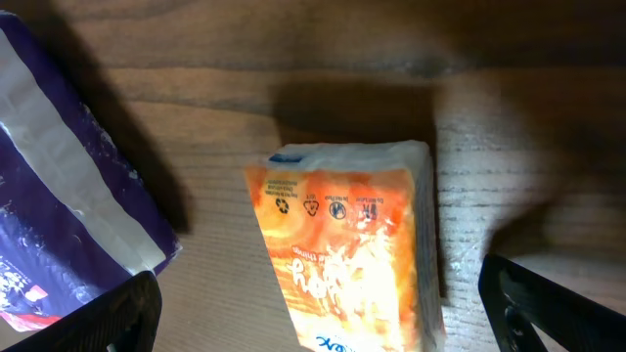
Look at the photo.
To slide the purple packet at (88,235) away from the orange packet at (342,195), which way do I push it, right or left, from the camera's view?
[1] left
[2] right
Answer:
1
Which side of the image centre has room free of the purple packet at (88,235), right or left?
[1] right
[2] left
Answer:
1
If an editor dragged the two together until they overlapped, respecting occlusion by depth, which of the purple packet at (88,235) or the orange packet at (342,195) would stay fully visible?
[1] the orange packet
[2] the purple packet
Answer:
1
